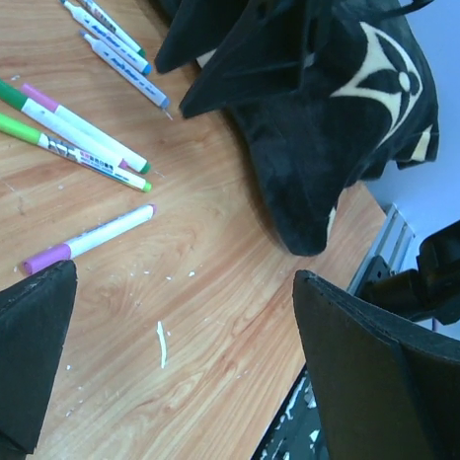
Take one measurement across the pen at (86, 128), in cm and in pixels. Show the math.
Physical span ≈ 12.2 cm
Opposite edges: (22, 85), (148, 170)
Span in pixels = √((148 - 22)² + (170 - 85)²) = 152 px
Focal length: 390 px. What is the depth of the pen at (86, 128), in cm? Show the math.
Depth = focal length × physical span / span in pixels = 390 × 12.2 / 152 = 31.3 cm
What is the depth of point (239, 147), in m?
0.48
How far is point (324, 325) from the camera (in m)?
0.11
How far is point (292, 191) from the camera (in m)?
0.40
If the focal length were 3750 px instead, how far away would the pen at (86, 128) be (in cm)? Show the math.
Depth = focal length × physical span / span in pixels = 3750 × 12.2 / 152 = 301.0 cm
